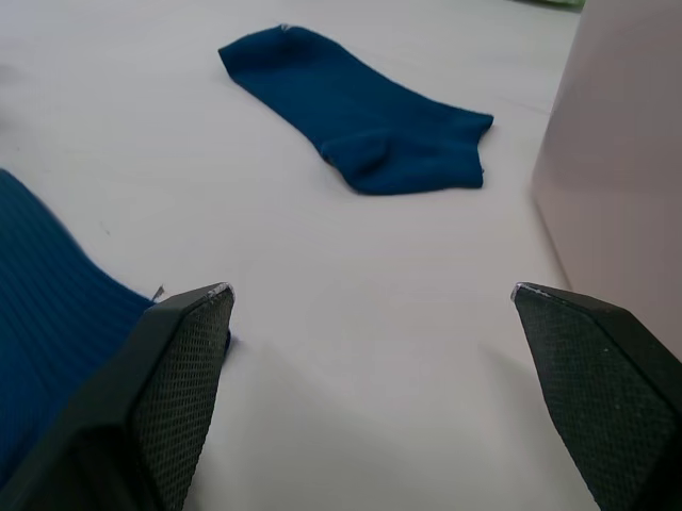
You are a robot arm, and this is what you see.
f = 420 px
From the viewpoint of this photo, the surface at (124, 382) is 0.059 meters away.
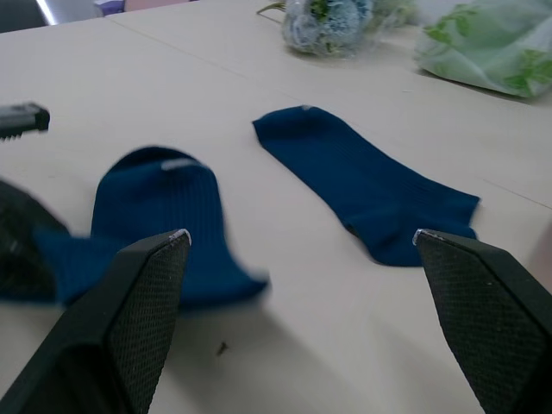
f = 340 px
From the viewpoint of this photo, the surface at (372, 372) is 0.141 meters away.
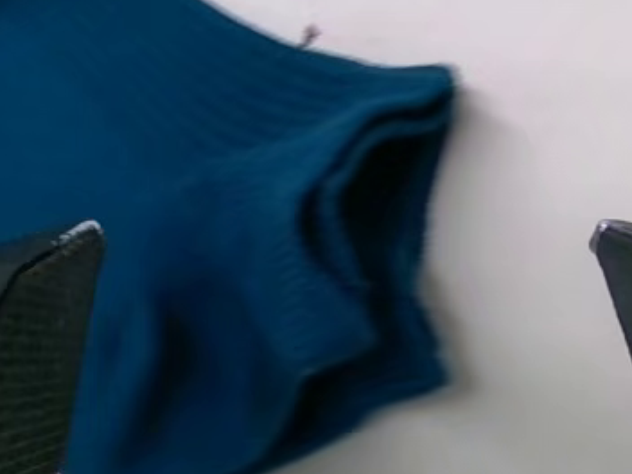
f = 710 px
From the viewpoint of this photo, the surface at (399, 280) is 0.129 meters away.
